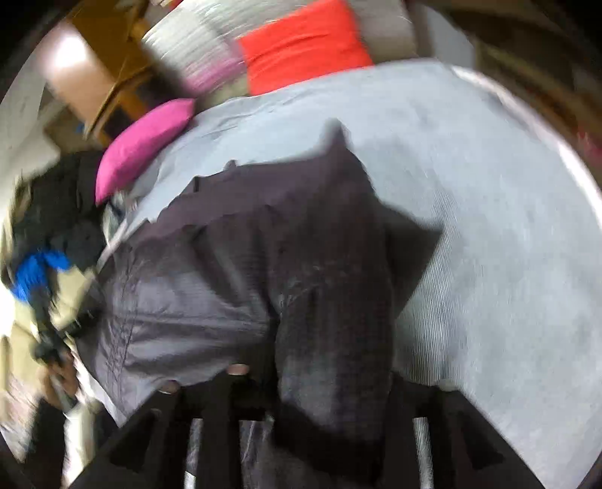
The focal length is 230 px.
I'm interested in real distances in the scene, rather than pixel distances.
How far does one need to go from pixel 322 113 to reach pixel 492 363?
0.381 meters

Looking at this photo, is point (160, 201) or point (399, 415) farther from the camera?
point (160, 201)

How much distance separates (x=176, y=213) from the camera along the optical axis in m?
0.266

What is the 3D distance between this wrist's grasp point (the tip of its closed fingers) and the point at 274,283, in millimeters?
32

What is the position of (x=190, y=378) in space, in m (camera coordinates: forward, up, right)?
(0.117, -0.071, -0.071)

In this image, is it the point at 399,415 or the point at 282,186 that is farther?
the point at 282,186

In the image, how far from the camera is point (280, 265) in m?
0.128

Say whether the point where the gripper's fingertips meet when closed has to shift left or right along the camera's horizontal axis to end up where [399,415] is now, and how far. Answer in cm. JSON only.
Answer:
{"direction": "right", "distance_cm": 2.8}

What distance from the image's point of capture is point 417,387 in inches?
2.80

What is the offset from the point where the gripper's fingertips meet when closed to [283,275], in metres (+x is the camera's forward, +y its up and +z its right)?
(-0.005, 0.030, -0.013)

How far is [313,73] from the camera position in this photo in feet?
1.602

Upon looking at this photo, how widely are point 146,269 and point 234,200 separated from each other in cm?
11.3

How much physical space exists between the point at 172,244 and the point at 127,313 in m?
0.087

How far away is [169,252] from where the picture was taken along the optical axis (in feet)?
0.580

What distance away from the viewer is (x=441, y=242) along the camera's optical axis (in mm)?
147

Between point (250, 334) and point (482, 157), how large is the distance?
0.813ft

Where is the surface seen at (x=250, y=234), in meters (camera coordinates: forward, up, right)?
(0.151, 0.019, -0.037)

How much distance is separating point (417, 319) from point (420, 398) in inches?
2.89

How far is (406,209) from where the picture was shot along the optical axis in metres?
0.172

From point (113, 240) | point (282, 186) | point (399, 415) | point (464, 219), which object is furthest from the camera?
point (113, 240)

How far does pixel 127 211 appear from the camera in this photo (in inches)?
25.00

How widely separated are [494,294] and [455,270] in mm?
33

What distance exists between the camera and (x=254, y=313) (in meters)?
0.119

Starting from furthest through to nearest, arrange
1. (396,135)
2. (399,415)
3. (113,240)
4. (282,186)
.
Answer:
(113,240) → (396,135) → (282,186) → (399,415)

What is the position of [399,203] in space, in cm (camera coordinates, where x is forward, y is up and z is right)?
(17.8, 5.0, 7.9)

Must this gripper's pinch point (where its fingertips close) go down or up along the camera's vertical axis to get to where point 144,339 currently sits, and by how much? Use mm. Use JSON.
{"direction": "down", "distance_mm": 24}

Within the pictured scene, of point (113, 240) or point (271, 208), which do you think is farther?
point (113, 240)
